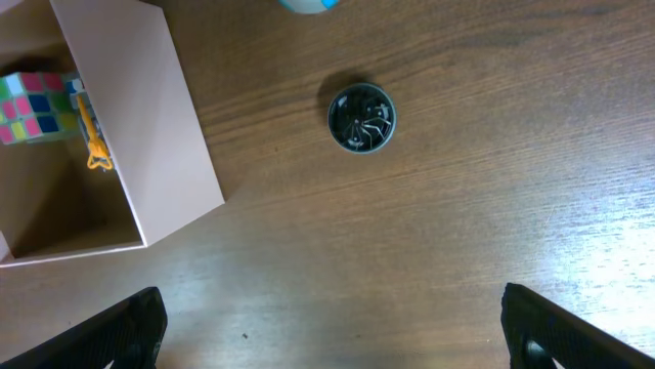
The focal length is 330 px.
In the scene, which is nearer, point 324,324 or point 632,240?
point 632,240

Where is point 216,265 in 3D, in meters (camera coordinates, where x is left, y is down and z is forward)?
(0.119, 0.091, 0.365)

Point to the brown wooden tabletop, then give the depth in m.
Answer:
(440, 236), 0.286 m

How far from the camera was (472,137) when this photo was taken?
0.845ft

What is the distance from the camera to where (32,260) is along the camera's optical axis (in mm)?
300

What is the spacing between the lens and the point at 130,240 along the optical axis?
0.863ft

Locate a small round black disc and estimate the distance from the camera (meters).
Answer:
(360, 121), 0.254 meters

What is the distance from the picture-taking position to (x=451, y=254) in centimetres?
28.7

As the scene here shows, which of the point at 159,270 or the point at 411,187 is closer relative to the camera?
the point at 411,187

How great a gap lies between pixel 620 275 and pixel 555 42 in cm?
18.4

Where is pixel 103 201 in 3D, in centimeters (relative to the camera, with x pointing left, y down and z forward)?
(25.1, 2.1, 37.5)

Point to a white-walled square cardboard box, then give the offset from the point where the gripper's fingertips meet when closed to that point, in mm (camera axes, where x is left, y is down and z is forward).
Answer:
[148,129], offset (145, -79, 178)

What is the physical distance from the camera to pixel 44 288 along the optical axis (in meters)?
0.47

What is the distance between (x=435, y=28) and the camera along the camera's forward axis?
0.24 metres

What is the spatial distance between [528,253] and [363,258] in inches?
5.40

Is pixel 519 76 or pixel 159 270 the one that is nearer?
pixel 519 76

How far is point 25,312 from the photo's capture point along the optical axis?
1.626ft

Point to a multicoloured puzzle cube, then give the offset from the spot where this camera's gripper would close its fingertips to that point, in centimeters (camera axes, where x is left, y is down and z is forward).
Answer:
(37, 108), offset (26.8, -10.5, 21.3)

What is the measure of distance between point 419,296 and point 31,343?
1.972ft

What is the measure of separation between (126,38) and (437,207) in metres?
0.29

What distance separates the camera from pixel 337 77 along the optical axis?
27.4 centimetres
